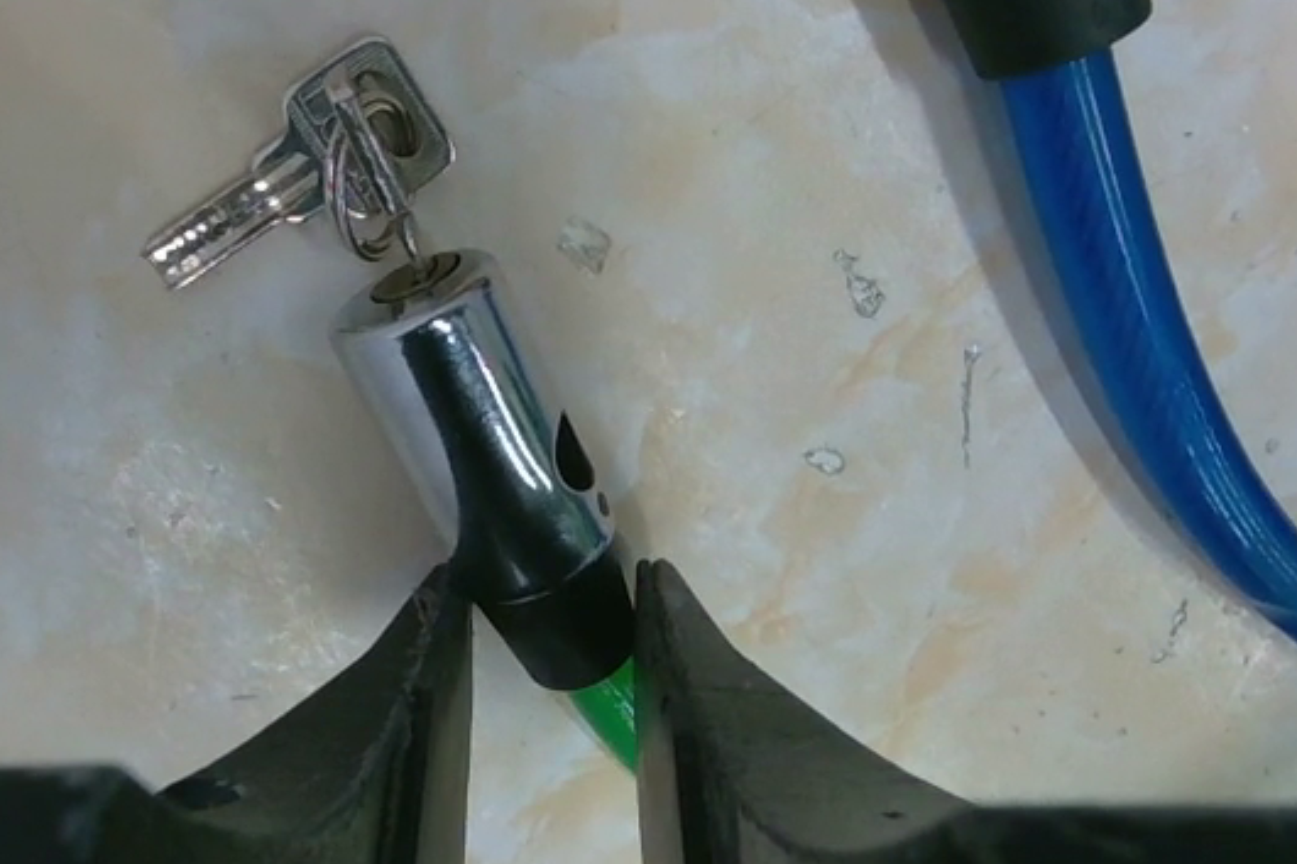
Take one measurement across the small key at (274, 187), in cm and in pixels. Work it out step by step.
True size ≈ 4.0 cm
Edge pixels: (153, 265), (418, 95)
Apparent size = √((418 - 153)² + (265 - 95)²) = 315 px
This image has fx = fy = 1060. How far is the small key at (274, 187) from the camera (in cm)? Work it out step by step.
Depth = focal length × true size / apparent size = 1060 × 4.0 / 315 = 13.5 cm
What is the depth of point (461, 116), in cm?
13.2
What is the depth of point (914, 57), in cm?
13.5
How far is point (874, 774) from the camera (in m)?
0.081
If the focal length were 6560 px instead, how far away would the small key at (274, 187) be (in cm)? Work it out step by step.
Depth = focal length × true size / apparent size = 6560 × 4.0 / 315 = 83.3 cm
